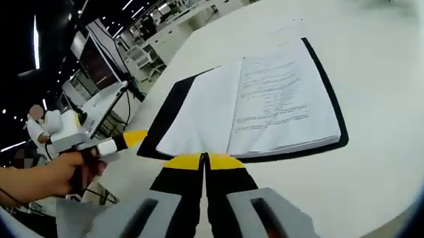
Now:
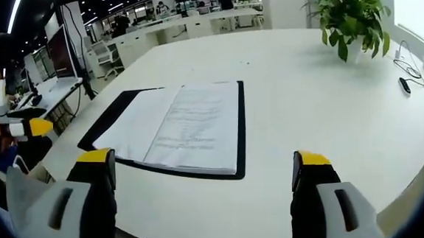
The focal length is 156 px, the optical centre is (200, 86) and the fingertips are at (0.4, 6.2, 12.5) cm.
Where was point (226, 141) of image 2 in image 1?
[319, 104]
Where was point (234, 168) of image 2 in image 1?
[337, 134]
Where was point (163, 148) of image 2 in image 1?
[248, 131]
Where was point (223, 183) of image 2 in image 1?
[329, 154]
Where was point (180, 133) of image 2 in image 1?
[263, 108]
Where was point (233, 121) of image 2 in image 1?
[317, 79]
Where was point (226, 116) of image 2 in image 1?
[308, 75]
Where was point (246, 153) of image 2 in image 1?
[342, 114]
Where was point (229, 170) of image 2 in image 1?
[334, 138]
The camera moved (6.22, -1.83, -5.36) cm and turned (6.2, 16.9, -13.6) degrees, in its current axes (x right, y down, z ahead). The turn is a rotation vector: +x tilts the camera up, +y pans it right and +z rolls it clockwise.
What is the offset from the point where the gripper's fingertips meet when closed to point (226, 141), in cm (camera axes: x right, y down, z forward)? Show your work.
Same point in image 1: (319, 104)
Lens distortion: too large to triangulate
Estimated depth ≈ 28.4 cm
Right of the camera ≈ 4.9 cm
Down from the camera ≈ 10.5 cm
Offset = (right, down, depth) − fingertips = (4.9, 10.5, 28.4) − (0.4, 6.2, 12.5) = (4.5, 4.3, 15.9) cm
Between the fingers? no
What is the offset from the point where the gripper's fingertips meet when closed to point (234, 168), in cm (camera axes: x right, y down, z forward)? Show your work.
Same point in image 1: (337, 134)
Lens distortion: too large to triangulate
Estimated depth ≈ 23.0 cm
Right of the camera ≈ 5.5 cm
Down from the camera ≈ 13.6 cm
Offset = (right, down, depth) − fingertips = (5.5, 13.6, 23.0) − (0.4, 6.2, 12.5) = (5.1, 7.4, 10.5) cm
Between the fingers? no
